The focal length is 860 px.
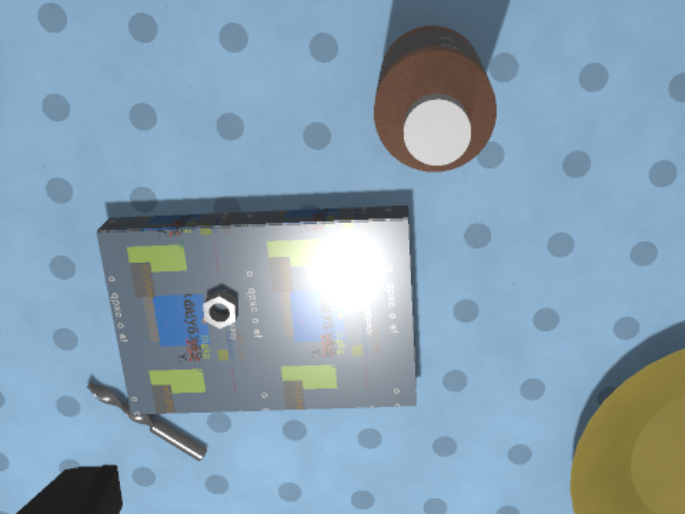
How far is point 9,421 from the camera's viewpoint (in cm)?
61.5

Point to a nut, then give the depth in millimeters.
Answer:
(217, 317), 538 millimeters

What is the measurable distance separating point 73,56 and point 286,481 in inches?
12.54

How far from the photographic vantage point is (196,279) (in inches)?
21.07

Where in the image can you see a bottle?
(434, 100)

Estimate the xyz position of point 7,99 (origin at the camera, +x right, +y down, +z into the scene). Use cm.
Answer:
(-20.0, -9.4, 52.6)

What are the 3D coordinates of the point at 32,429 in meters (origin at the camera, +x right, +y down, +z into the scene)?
(-0.217, 0.120, 0.616)

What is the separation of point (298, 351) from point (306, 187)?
10.4 centimetres

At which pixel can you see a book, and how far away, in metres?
[290, 316], 0.540 metres

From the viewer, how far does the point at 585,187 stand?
520 millimetres

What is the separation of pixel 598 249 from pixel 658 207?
0.143 feet

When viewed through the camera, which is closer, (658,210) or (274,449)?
(658,210)

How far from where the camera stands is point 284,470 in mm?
614

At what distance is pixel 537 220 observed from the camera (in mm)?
530

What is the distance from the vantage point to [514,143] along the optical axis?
20.19 inches

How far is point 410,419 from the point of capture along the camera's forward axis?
0.590m

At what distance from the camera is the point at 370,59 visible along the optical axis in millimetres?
501

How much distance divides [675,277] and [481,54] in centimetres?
18.8

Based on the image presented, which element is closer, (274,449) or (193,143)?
(193,143)
